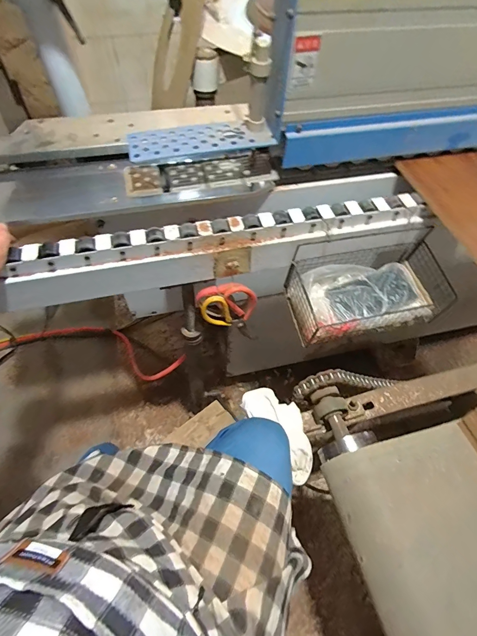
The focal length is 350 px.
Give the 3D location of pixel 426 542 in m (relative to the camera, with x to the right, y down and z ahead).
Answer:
(0.261, 0.313, 0.481)

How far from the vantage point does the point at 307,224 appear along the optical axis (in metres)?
0.557

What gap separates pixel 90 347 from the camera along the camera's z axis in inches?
56.33

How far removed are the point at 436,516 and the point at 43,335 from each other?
146.4 cm

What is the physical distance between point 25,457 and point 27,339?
0.474m

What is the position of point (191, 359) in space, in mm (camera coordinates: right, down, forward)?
(-181, 158, 1321)

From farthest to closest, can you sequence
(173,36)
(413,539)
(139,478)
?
(173,36) > (139,478) > (413,539)

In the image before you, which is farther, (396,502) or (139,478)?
(139,478)

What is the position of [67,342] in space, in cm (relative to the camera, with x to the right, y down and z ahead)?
(-71.6, 10.2, 144.6)

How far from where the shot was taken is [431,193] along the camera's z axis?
0.578 m

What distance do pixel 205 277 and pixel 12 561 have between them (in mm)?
430

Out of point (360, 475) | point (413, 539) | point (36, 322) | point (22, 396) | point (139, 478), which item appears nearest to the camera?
point (413, 539)

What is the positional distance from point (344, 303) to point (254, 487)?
350 mm

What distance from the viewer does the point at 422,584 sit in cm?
46.5

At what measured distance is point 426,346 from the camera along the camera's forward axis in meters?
1.502

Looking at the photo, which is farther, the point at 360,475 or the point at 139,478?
the point at 139,478

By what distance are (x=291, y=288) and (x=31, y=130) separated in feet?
1.774

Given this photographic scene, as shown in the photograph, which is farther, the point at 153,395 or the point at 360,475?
the point at 153,395

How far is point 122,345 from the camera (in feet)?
4.657

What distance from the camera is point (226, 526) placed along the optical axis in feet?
1.569

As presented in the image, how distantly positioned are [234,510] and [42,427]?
1.027 meters

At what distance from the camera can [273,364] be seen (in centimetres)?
123.7

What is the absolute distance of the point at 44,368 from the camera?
137.5 cm
